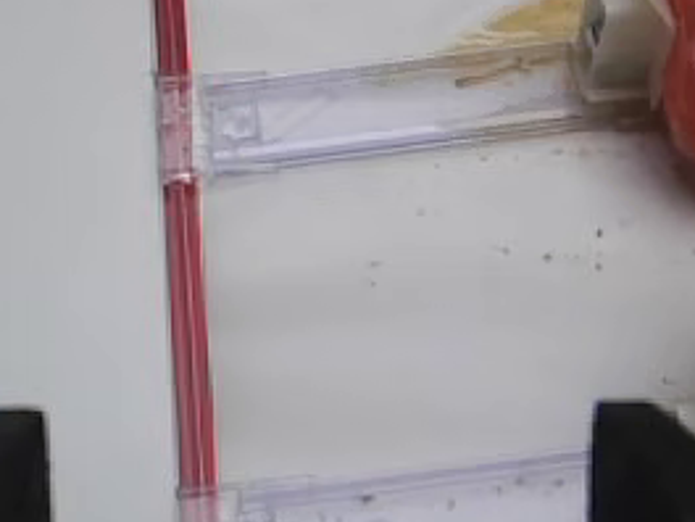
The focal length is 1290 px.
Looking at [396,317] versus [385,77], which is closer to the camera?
[396,317]

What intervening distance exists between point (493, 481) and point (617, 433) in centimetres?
23.6

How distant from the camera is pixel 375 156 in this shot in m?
0.40

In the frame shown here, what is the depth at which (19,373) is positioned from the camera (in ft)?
1.19

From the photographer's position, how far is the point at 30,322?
0.37m

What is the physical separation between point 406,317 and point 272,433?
5.1 centimetres

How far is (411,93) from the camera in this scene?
40.8cm

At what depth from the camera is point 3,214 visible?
0.39m

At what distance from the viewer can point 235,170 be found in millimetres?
396

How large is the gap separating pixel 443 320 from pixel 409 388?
0.077 feet

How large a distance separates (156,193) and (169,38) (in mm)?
62

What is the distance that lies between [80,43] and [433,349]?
16.1cm

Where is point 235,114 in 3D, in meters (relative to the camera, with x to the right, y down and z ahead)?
(-0.036, -0.046, 0.406)

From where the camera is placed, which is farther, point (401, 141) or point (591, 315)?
point (401, 141)

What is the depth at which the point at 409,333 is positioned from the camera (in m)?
0.36

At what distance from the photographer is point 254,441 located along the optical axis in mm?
351

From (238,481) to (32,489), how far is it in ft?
0.78

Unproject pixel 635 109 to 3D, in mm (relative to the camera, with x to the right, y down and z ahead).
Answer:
(89, -47, 401)

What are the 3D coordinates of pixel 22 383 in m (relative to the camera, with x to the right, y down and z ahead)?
(-0.091, 0.034, 0.361)

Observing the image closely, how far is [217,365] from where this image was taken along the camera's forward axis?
362 millimetres
